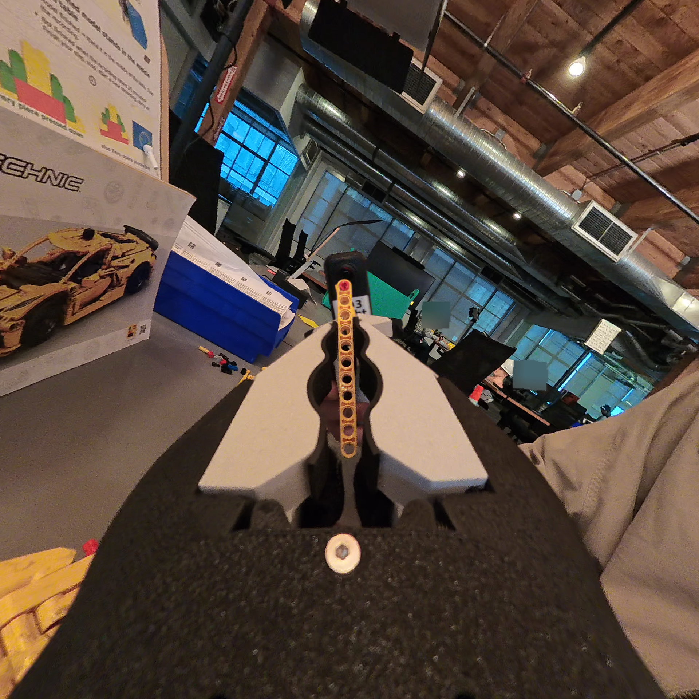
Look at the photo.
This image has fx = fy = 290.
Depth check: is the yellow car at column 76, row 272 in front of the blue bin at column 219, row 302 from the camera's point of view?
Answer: yes
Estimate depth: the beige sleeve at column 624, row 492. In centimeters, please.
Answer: 33 centimeters
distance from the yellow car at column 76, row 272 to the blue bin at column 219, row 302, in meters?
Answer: 0.22 meters
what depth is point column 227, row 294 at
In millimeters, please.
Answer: 448 millimeters
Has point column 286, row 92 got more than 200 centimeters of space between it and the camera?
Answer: yes
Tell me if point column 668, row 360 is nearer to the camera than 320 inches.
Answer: yes
